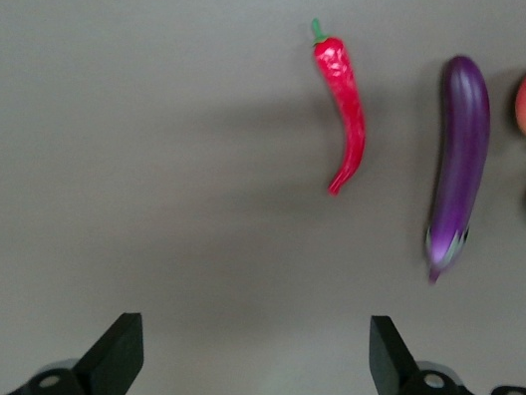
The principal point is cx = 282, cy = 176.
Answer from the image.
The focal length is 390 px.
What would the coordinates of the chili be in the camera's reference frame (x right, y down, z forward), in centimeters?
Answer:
(6.0, -6.3, 37.6)
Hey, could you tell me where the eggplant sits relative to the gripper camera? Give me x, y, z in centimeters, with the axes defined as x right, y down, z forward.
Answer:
(17.2, -1.7, 37.4)
